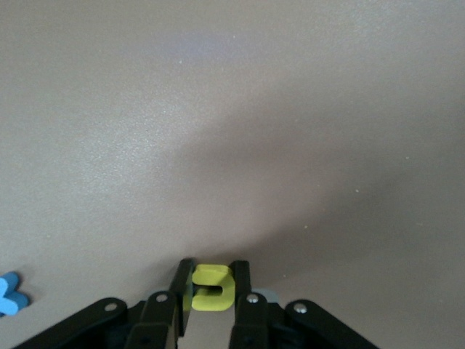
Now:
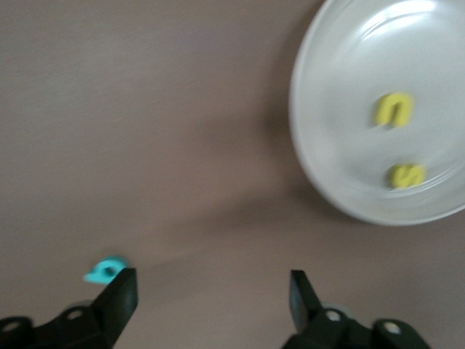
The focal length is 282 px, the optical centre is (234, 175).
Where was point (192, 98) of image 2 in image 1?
[415, 170]
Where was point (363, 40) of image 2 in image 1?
out of view
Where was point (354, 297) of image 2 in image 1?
out of view
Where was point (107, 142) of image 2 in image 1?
[305, 252]
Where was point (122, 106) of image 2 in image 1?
[323, 199]
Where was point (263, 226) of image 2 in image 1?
out of view
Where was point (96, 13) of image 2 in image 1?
[282, 89]
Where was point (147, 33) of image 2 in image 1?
[347, 99]
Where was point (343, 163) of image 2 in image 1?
out of view
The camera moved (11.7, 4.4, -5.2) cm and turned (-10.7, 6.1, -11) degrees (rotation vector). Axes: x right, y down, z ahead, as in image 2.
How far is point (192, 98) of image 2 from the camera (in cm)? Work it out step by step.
In image 1: (415, 170)
Lens distortion: small
Corrected for the turn = (415, 170) rotated by (10.7, -6.1, 11) degrees = (379, 149)
Shift in x = 379 - 192 = 187 px
Pixels from centre = 379 - 234 = 145 px
Depth = (focal length * move right - pixels from centre * move ahead) / shift = (282 * 11.7 - 145 * (-5.2)) / 187 = (3299.4 - (-754)) / 187 = 4053.4 / 187 = 21.7 cm
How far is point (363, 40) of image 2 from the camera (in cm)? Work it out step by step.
In image 1: out of view, so can't triangulate
Depth by eye ≈ 20.2 cm
